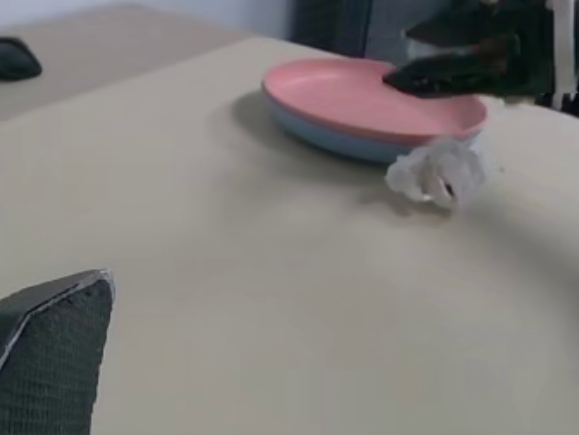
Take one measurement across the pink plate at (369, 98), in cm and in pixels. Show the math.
Actual size ~ 18.6 cm
Endpoints: (266, 79), (483, 120)
Size in pixels = sqrt((483 - 266)**2 + (120 - 79)**2) = 221 px
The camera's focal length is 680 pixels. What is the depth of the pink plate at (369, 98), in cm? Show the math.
Distance from the camera = focal length * actual size / size in pixels = 680 * 18.6 / 221 = 57.2 cm
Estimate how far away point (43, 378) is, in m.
0.077
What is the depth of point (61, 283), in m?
0.090
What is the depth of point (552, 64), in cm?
39.9
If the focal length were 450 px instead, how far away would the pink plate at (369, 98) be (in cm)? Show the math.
Distance from the camera = focal length * actual size / size in pixels = 450 * 18.6 / 221 = 37.9 cm
